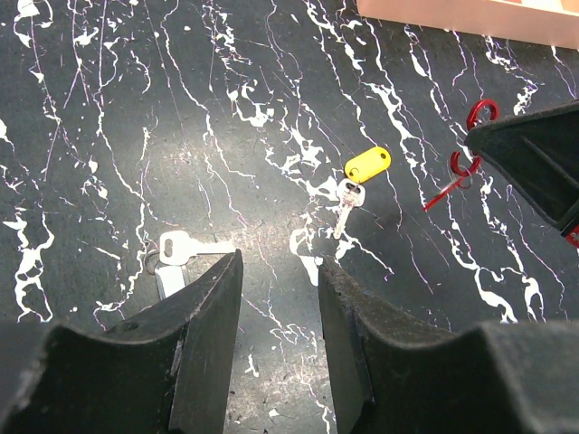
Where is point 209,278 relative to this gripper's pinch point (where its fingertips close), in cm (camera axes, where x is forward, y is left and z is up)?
(-3.5, 2.2, 0.0)

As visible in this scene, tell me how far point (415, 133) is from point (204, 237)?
21.8 cm

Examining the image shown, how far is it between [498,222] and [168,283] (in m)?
0.296

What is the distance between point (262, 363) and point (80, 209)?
0.168m

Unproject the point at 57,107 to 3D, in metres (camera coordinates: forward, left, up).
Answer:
(0.262, 0.169, 0.084)

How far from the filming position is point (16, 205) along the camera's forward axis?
239 millimetres

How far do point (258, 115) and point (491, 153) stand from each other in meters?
0.178

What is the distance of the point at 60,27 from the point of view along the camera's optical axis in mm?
279

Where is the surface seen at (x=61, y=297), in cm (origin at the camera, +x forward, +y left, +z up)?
(23.1, 14.5, -5.2)

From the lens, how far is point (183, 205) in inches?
10.45

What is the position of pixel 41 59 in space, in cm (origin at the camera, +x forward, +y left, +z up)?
(26.8, 18.5, 12.3)

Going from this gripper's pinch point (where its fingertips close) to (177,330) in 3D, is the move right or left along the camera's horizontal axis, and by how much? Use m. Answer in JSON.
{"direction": "left", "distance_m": 0.019}

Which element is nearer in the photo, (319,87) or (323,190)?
(323,190)

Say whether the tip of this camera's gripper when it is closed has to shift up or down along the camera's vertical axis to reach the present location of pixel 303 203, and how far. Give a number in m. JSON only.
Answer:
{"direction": "up", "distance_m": 0.032}

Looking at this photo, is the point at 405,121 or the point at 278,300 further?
the point at 405,121

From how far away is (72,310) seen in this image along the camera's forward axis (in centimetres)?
23.1

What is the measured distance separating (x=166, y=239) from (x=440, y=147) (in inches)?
10.27

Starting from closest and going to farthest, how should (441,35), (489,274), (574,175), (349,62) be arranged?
1. (574,175)
2. (489,274)
3. (349,62)
4. (441,35)

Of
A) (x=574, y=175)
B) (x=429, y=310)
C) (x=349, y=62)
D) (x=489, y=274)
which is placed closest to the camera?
(x=574, y=175)

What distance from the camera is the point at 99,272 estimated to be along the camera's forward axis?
0.790 feet

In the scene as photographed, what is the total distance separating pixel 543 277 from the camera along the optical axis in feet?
1.072

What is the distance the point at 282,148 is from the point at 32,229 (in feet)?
0.628

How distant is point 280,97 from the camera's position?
1.016 ft

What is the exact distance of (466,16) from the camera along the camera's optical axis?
36.5 centimetres

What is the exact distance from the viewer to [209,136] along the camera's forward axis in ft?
0.934

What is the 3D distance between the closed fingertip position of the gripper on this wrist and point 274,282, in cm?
12.1
